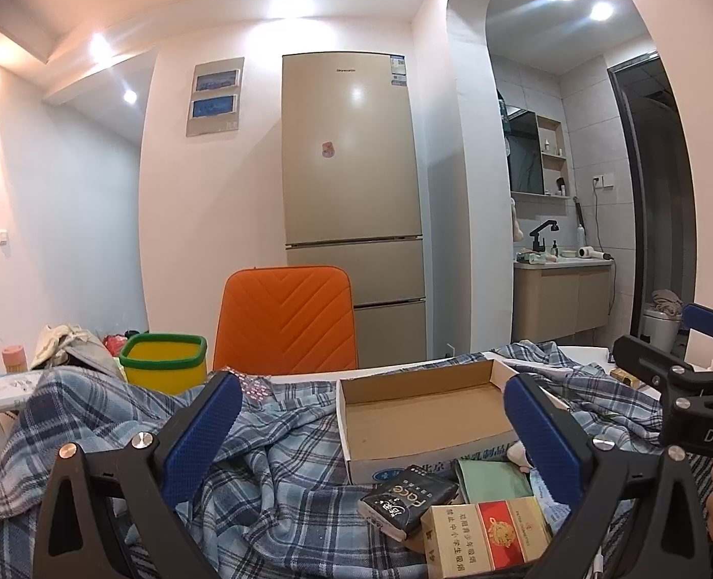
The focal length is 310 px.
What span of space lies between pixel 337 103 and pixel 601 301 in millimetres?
1786

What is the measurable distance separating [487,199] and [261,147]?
3.887ft

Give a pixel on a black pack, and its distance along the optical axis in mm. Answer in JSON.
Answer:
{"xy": [408, 501], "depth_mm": 187}

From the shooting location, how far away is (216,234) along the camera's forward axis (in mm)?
1541

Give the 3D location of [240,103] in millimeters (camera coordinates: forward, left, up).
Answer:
(1447, 663, 1035)

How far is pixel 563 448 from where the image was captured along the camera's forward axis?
6.0 cm

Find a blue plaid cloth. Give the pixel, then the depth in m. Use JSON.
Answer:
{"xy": [280, 478], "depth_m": 0.250}

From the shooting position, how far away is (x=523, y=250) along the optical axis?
1469 mm

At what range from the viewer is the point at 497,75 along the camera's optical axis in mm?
1629

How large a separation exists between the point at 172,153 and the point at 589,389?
197.9cm

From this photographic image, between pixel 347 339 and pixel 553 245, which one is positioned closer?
pixel 347 339

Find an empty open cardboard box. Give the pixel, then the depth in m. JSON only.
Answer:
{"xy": [423, 407], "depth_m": 0.396}

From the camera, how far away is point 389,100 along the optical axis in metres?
1.087

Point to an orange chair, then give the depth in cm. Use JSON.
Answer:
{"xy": [286, 321], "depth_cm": 73.1}

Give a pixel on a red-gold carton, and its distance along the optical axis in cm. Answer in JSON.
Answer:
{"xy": [489, 539], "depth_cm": 13.6}

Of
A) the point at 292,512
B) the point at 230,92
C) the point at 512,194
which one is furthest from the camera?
the point at 512,194

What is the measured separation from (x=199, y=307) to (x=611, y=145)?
2767 mm

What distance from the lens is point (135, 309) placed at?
280.1cm

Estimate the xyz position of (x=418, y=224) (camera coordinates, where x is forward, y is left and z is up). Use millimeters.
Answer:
(1172, -239, 251)

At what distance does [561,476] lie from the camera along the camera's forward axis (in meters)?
0.058

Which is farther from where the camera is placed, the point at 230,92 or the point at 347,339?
the point at 230,92

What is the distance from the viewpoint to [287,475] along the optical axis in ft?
0.866
